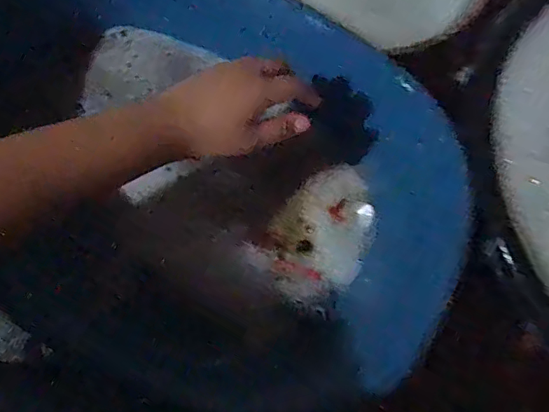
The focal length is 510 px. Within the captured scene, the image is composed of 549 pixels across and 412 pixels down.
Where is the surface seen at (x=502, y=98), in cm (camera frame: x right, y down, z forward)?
(19.3, -9.6, 48.3)

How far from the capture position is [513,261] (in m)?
0.45

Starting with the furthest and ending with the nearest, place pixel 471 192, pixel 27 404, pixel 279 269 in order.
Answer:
pixel 279 269 → pixel 471 192 → pixel 27 404

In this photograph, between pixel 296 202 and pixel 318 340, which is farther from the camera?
pixel 296 202

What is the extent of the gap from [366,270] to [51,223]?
28.7cm

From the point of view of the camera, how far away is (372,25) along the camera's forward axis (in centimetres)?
54.0

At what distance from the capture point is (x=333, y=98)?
0.52 meters

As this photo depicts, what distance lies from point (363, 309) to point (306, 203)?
0.11 m

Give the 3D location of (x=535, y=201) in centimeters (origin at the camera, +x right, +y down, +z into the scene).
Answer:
(20.9, -0.6, 47.1)

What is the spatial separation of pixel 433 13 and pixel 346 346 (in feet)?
1.14

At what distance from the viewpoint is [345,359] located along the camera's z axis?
467 millimetres

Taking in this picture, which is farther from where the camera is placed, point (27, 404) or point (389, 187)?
point (389, 187)

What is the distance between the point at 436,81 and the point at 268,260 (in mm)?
230

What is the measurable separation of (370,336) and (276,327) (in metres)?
0.08

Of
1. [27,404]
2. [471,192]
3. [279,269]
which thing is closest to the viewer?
[27,404]

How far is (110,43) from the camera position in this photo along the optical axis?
526mm

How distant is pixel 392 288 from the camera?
0.48m

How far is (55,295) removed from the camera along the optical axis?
1.213 ft

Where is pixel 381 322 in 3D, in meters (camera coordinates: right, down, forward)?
(0.086, 0.097, 0.473)

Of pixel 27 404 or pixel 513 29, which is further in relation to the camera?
pixel 513 29

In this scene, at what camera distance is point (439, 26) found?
0.54 meters

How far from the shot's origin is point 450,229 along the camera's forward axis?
1.518 ft

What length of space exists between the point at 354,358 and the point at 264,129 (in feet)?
0.69
